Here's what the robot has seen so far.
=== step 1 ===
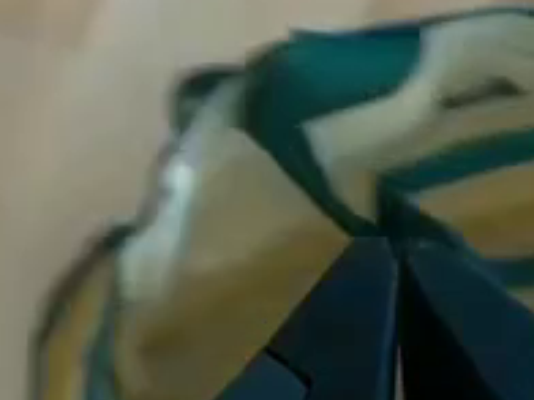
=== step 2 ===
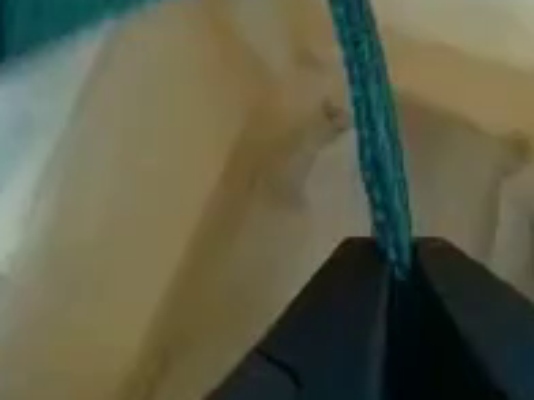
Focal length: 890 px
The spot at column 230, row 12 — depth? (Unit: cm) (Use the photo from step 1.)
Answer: 32.0
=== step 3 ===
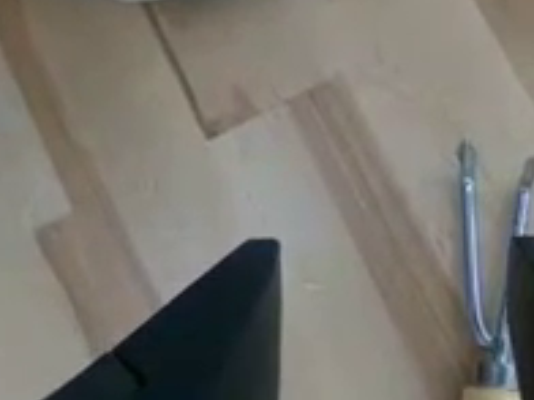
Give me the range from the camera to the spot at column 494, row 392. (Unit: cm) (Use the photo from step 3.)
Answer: 22.9
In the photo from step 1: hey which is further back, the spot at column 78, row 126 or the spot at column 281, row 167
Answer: spot at column 78, row 126
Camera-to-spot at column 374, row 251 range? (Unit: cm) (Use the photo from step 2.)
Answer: 10.0
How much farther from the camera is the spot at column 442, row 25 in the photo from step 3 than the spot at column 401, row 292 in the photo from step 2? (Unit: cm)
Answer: 15.4
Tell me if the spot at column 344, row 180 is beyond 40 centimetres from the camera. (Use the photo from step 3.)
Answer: Nope
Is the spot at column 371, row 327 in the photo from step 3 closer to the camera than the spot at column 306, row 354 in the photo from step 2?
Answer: Nope
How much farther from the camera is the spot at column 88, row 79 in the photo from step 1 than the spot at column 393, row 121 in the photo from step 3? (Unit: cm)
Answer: 4.7
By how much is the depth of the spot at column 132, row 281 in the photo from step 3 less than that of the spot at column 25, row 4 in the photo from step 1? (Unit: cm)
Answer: 4.2
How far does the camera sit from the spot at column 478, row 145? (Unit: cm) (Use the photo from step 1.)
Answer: 17.6
